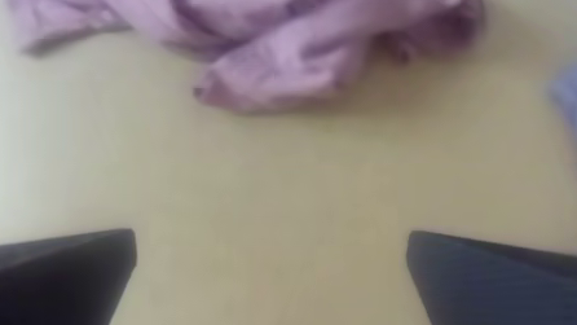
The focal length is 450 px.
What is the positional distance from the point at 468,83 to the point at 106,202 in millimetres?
306

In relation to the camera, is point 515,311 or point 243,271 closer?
point 515,311

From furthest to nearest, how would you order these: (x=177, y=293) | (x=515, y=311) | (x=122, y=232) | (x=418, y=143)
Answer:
(x=418, y=143) > (x=177, y=293) > (x=122, y=232) > (x=515, y=311)

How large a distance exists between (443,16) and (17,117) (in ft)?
1.179

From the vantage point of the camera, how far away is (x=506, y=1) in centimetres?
37.2

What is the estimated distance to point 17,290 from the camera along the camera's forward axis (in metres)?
0.059

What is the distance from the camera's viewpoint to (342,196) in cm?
32.5

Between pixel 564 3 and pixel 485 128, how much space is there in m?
0.189

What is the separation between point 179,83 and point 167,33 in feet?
0.132

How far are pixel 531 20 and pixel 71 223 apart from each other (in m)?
0.444

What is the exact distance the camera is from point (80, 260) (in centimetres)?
8.0

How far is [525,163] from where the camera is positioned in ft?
1.127

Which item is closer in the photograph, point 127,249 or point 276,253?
point 127,249

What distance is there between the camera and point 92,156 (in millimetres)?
314

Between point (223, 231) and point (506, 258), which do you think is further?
point (223, 231)

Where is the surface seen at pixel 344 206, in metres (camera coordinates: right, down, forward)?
(0.041, 0.032, 0.325)

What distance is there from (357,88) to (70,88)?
0.229m

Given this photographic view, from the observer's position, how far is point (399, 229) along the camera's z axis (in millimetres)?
325

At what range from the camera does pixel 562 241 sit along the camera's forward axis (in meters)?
0.334

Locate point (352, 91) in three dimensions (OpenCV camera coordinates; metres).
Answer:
(0.050, -0.055, 0.341)

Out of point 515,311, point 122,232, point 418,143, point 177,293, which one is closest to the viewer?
point 515,311

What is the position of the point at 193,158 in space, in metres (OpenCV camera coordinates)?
(-0.069, -0.002, 0.321)

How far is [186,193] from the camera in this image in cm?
31.6
